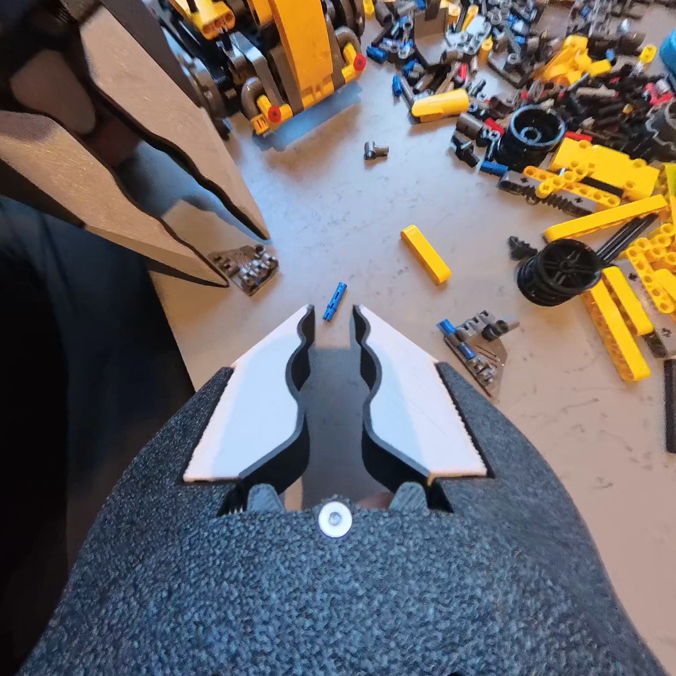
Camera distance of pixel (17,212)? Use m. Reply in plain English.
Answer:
Along the camera's viewing axis, pixel (17,212) is 0.259 m out.
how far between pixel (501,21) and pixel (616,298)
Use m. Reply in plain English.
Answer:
The direct distance between pixel (501,21) and pixel (616,298) works out to 0.216 m.
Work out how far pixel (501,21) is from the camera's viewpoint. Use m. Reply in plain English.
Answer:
Pixel (501,21) sits 0.205 m from the camera.
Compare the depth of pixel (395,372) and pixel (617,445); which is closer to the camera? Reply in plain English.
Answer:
From the camera's viewpoint, the closer of pixel (395,372) and pixel (617,445) is pixel (395,372).
